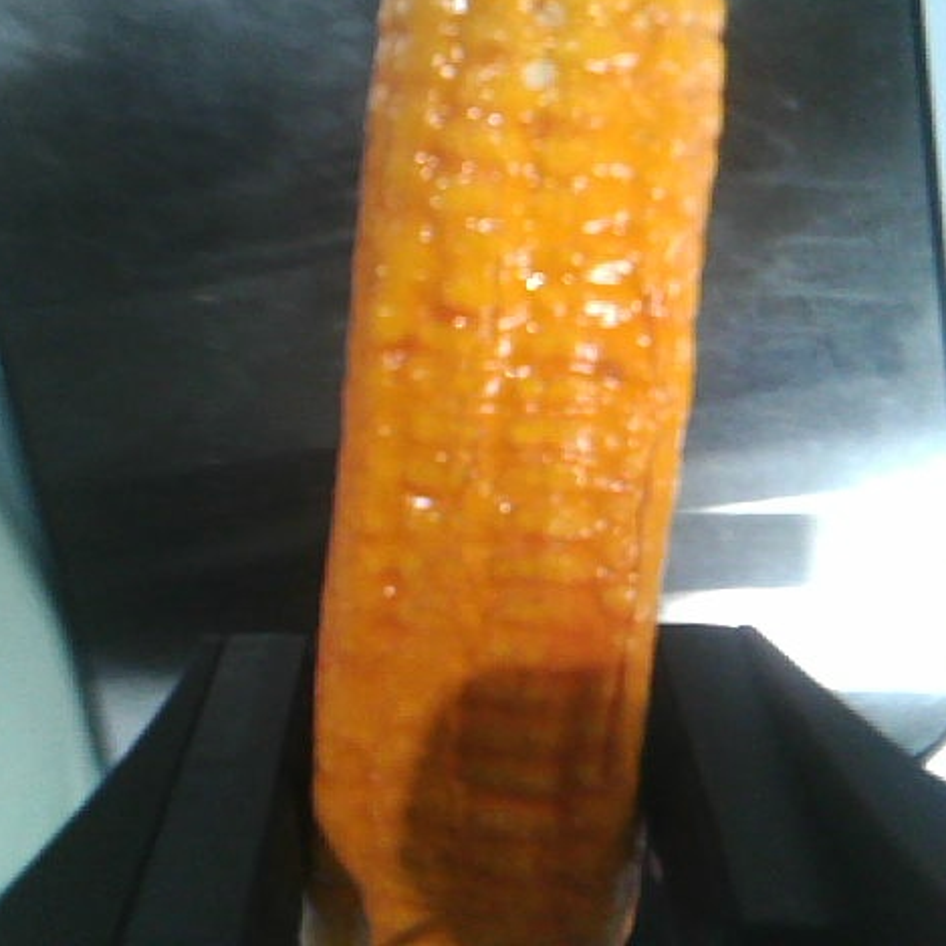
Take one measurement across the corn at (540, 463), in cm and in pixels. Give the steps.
True size: about 3.1 cm
Edges: (342, 445), (677, 476)
Apparent size = sqrt((677 - 342)^2 + (476 - 445)^2) = 336 px
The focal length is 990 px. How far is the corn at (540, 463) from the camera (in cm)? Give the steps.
Depth = focal length * true size / apparent size = 990 * 3.1 / 336 = 9.1 cm
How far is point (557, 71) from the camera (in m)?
0.085
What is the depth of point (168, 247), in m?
0.145
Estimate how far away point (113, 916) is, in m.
0.070
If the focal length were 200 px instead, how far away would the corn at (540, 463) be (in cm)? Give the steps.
Depth = focal length * true size / apparent size = 200 * 3.1 / 336 = 1.8 cm
